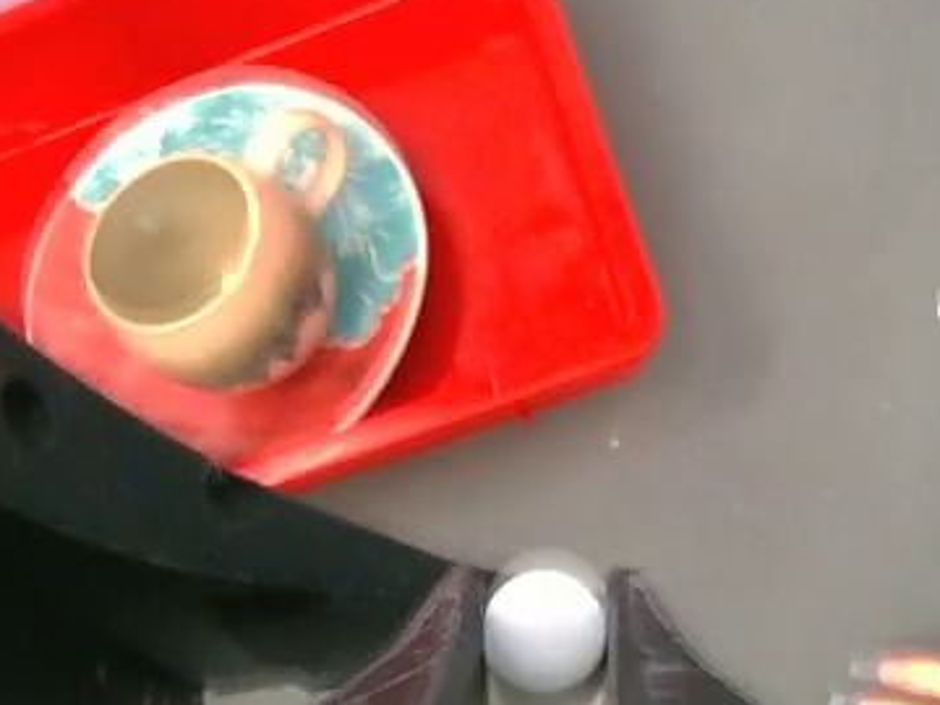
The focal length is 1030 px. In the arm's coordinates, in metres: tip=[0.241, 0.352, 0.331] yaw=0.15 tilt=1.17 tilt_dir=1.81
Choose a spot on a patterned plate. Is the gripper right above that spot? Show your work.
Patterned plate: pixel (259, 429)
Spot straight below the gripper: (706, 698)
Offset right in the picture ≈ -0.209 m
Offset up in the picture ≈ 0.127 m
Picture right, in the arm's axes = (cos(yaw), sin(yaw)) = (cos(0.15), sin(0.15)) = (0.989, 0.149)
Picture up, in the arm's axes = (-sin(yaw), cos(yaw)) = (-0.149, 0.989)
Move = offset right * picture right + offset up * picture up = -0.209 * (0.989, 0.149) + 0.127 * (-0.149, 0.989) = (-0.226, 0.094) m
Target = tip + move = (0.241, 0.352) + (-0.226, 0.094) = (0.015, 0.446) m
Length of the move = sqrt((-0.226)^2 + 0.094^2) = 0.245 m
Lined up (within 0.02 m)? 0.245 >= 0.02, so no
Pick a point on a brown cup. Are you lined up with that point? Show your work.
Brown cup: pixel (207, 265)
Spot straight below the gripper: (706, 698)
Offset right in the picture ≈ -0.217 m
Offset up in the picture ≈ 0.192 m
Picture right, in the arm's axes = (cos(yaw), sin(yaw)) = (cos(0.15), sin(0.15)) = (0.989, 0.149)
Picture up, in the arm's axes = (-sin(yaw), cos(yaw)) = (-0.149, 0.989)
Move = offset right * picture right + offset up * picture up = -0.217 * (0.989, 0.149) + 0.192 * (-0.149, 0.989) = (-0.243, 0.158) m
Target = tip + move = (0.241, 0.352) + (-0.243, 0.158) = (-0.002, 0.510) m
Length of the move = sqrt((-0.243)^2 + 0.158^2) = 0.290 m
Lined up (within 0.02 m)? 0.290 >= 0.02, so no
